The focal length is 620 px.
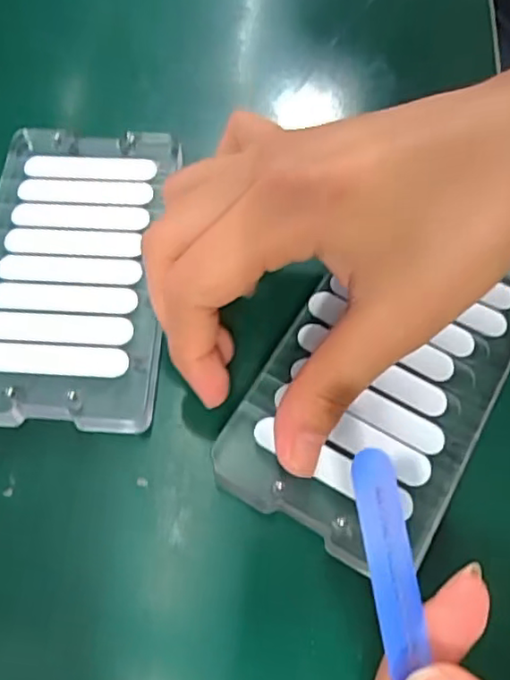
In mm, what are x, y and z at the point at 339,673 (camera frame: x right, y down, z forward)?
(24, 95, 176)

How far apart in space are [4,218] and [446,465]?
0.178 metres

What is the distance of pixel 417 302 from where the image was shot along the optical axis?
0.558ft

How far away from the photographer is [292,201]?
0.155m

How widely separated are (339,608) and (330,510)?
0.030 meters

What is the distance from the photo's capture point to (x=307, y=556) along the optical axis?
0.189m

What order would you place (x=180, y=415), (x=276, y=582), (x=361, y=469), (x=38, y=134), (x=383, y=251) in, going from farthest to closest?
(x=38, y=134)
(x=180, y=415)
(x=276, y=582)
(x=383, y=251)
(x=361, y=469)

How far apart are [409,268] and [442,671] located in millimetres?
95

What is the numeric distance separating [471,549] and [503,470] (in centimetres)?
3.0

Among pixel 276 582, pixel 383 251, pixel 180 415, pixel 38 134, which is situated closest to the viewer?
pixel 383 251

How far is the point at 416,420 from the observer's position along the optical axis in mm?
198

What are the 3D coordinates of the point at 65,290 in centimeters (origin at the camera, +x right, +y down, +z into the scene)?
(-6.7, -1.8, 21.6)

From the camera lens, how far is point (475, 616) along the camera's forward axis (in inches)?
5.12

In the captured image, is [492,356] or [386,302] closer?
[386,302]

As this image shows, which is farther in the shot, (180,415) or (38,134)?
(38,134)

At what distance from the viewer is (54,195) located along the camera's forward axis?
0.776ft

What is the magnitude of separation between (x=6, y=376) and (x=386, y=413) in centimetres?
12.4

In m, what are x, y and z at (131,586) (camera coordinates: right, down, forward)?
(-0.037, 0.074, 0.182)

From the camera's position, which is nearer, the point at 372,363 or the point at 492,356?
the point at 372,363

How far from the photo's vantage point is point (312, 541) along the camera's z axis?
190mm

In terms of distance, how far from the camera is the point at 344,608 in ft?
0.604

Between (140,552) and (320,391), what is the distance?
2.90 inches

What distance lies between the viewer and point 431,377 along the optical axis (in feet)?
0.673
